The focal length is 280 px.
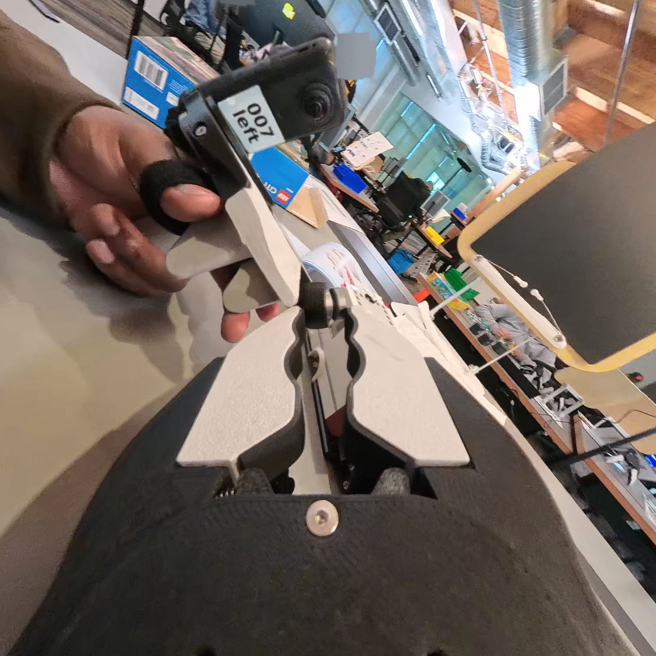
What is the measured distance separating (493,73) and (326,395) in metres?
6.301

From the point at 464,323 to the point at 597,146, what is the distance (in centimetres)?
452.3

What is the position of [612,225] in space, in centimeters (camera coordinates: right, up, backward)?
(47.0, 17.0, -45.5)

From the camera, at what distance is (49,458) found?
0.399ft

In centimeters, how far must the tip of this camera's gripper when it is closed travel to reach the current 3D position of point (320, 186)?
79.1

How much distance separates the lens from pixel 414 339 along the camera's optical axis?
1.531 feet

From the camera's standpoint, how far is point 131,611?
0.131 feet

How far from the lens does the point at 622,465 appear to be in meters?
1.423

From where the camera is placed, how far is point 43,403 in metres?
0.132

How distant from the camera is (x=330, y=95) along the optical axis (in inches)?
7.04

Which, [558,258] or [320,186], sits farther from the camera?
[320,186]

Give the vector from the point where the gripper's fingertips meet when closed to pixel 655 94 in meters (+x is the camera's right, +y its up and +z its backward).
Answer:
(3.497, 2.481, -2.794)

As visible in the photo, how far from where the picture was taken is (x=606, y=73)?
313.5 centimetres

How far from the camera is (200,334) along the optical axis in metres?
0.214

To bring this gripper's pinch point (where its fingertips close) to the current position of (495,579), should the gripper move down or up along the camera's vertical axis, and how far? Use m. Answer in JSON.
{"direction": "down", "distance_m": 0.048}

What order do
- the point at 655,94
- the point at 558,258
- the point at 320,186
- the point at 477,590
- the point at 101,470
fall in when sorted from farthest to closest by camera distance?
1. the point at 655,94
2. the point at 320,186
3. the point at 558,258
4. the point at 101,470
5. the point at 477,590

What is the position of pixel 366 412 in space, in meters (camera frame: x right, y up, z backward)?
(0.010, -0.023, -0.075)

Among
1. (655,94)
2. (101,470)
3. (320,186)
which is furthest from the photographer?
(655,94)

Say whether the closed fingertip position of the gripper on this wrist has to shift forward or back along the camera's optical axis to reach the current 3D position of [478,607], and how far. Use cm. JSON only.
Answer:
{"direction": "back", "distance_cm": 10.4}

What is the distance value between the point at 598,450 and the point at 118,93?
1.914 metres

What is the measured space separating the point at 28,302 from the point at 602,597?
25.28 inches

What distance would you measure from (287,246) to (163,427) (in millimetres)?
91

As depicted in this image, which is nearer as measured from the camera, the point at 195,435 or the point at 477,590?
the point at 477,590

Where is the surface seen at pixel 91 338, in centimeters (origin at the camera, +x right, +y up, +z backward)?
(-14.1, -0.6, -16.4)

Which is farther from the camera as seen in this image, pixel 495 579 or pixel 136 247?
pixel 136 247

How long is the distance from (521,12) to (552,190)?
3536 mm

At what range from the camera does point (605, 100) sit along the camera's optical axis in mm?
3232
